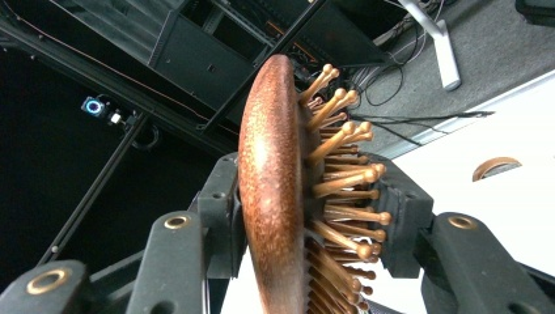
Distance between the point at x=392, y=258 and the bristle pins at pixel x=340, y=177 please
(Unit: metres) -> 0.027m
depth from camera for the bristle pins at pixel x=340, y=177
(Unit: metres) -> 0.086m
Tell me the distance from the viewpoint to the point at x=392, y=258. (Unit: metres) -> 0.081m
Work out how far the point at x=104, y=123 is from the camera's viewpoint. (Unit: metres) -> 1.319m
